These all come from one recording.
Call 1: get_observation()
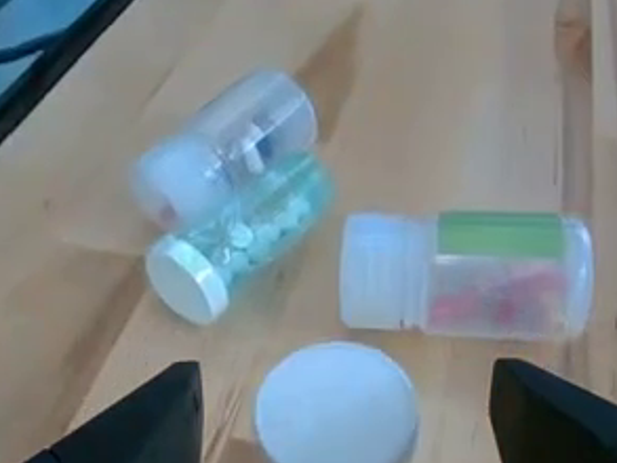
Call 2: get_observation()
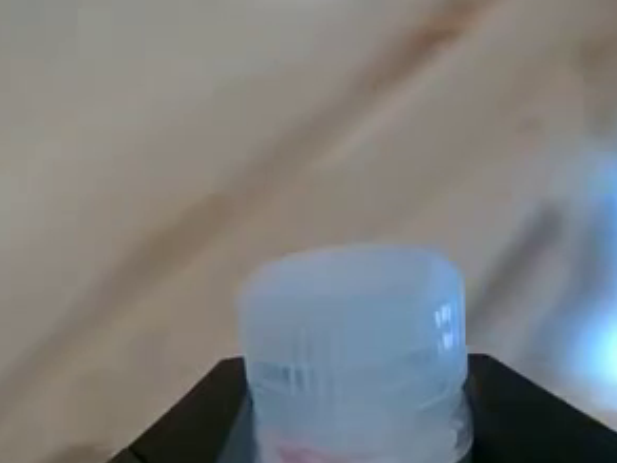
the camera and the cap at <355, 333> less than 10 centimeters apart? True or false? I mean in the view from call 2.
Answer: True.
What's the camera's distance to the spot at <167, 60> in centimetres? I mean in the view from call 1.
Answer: 31.5 centimeters.
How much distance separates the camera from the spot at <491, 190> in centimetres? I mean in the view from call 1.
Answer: 23.2 centimeters.
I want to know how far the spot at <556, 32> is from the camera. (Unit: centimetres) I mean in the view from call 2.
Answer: 28.0 centimeters.
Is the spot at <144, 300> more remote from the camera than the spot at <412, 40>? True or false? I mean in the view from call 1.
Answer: False.
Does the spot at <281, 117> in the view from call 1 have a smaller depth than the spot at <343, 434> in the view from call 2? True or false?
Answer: False.
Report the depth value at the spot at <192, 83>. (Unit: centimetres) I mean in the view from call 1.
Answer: 29.8 centimeters.
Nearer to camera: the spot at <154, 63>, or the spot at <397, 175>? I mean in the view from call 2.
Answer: The spot at <154, 63>.
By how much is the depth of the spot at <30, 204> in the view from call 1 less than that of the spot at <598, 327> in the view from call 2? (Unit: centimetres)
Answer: 9.5 centimeters.
